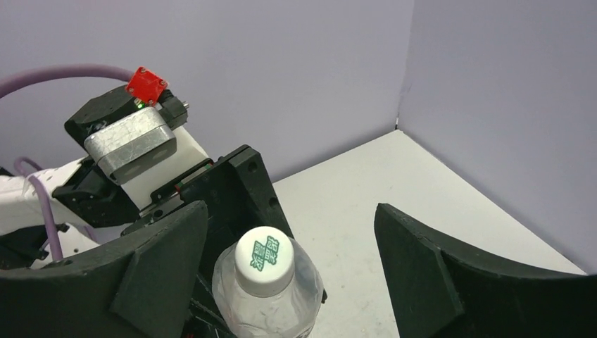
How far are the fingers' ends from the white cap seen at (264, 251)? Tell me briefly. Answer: About 2.6 centimetres.
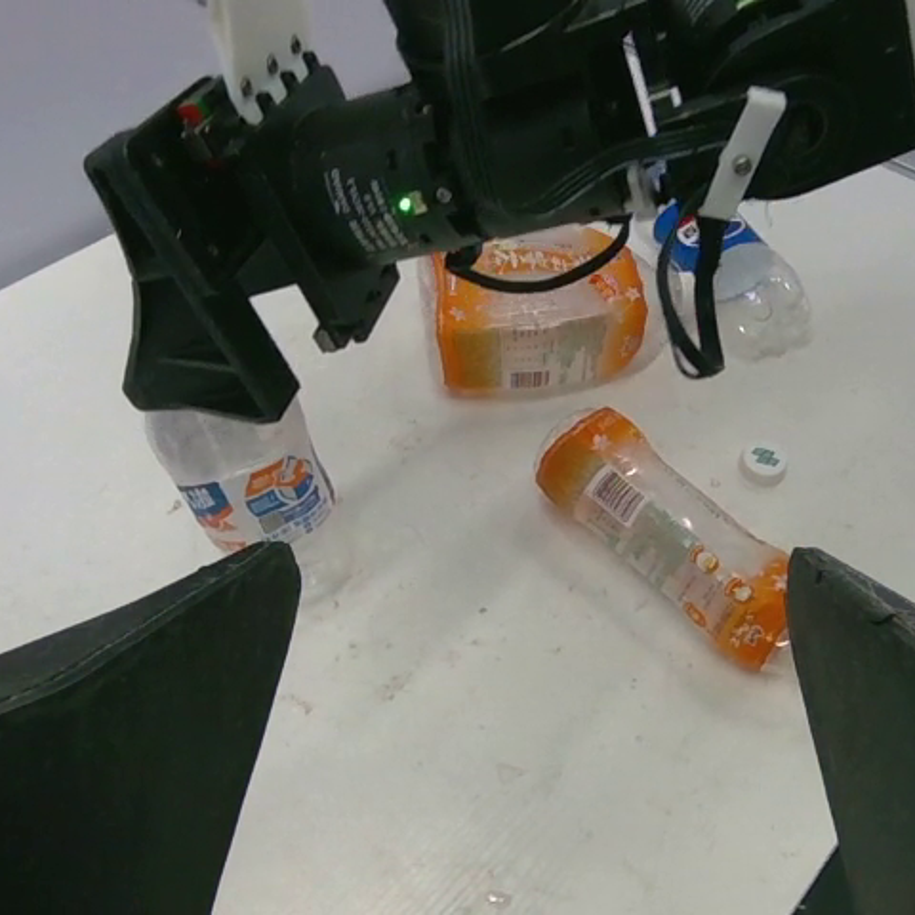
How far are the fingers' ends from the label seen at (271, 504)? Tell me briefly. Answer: About 28.2 centimetres.
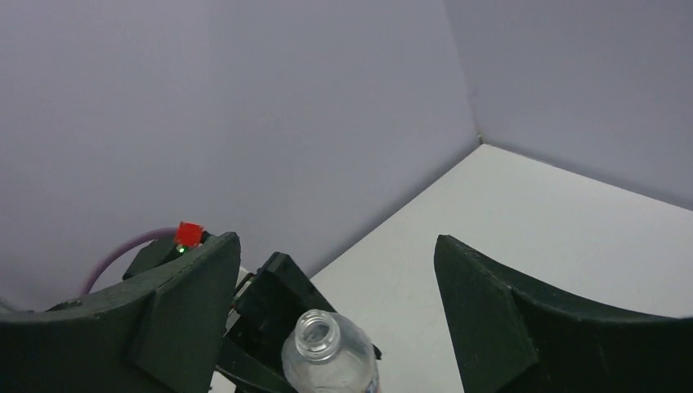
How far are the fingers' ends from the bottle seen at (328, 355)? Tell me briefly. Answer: About 13.1 centimetres.
